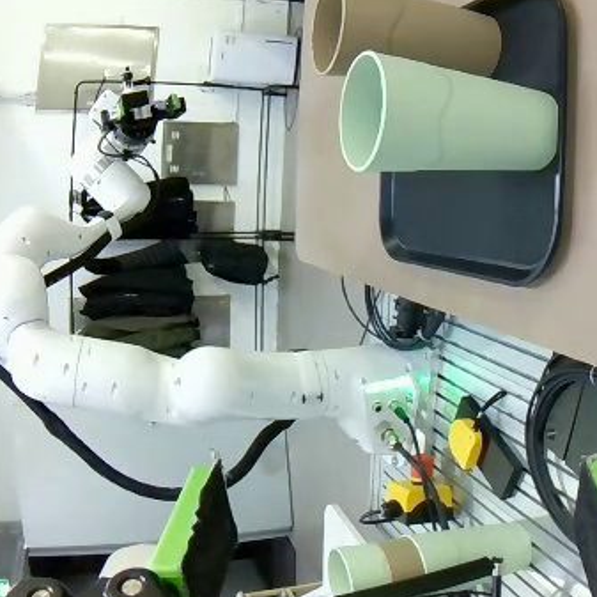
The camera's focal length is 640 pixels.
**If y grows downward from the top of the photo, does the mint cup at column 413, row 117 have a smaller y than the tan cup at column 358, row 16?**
No

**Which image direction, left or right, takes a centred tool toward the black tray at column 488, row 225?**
Right

